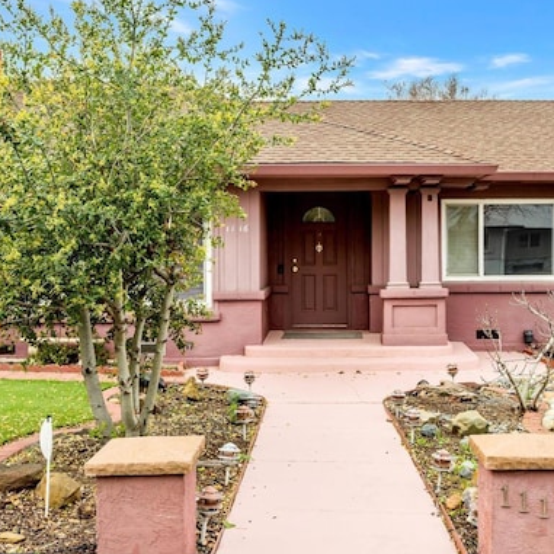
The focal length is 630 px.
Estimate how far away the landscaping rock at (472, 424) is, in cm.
553.9
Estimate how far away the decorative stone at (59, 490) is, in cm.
393.9
